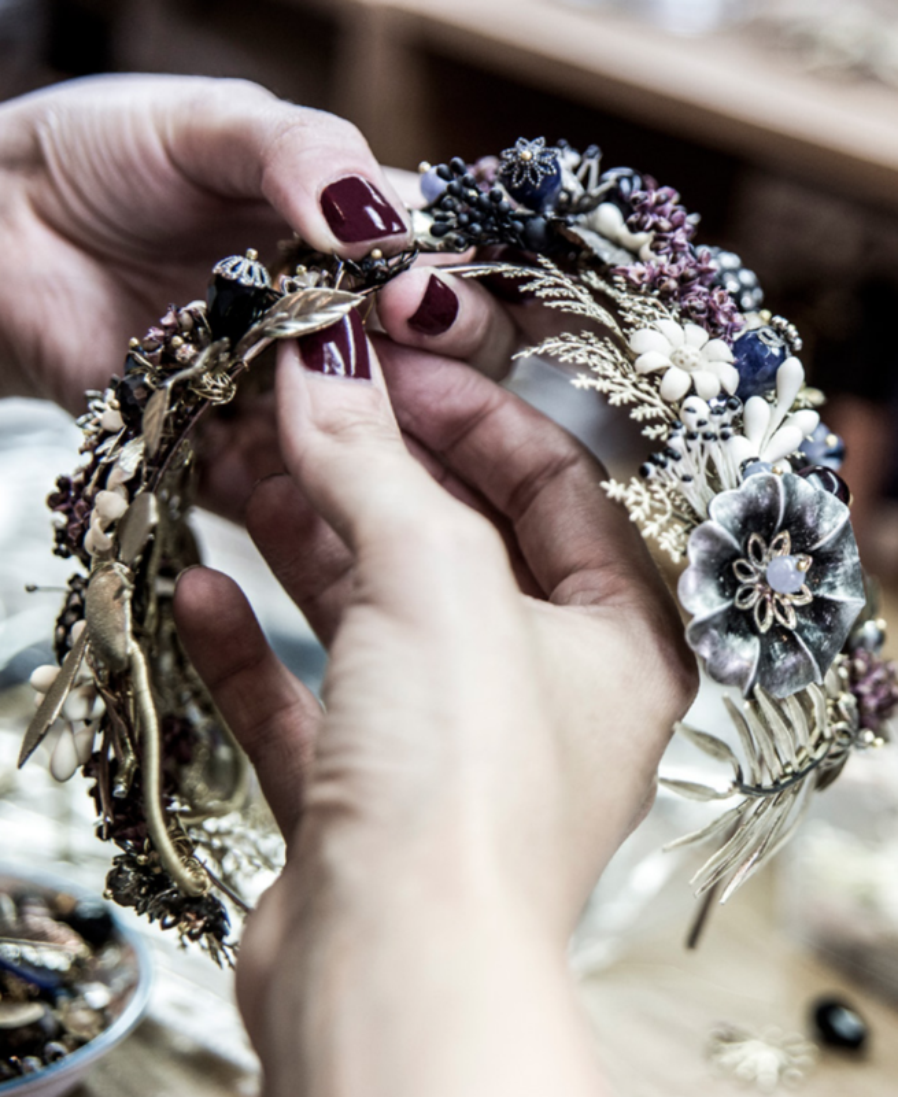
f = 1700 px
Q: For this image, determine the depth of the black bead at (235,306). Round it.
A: The camera is 31 cm from the black bead at (235,306).
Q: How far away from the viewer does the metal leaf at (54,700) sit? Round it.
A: 31 cm from the camera.
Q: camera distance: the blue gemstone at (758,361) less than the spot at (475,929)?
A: No
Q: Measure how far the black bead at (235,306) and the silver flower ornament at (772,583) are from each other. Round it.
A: That's roughly 11 cm.
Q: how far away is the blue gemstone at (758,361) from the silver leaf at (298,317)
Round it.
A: The distance is about 9 cm.
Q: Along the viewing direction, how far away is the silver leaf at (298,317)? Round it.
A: 30 cm or so.
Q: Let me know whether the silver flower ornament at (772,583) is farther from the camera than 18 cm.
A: Yes
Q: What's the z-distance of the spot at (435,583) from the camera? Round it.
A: Close to 26 cm.
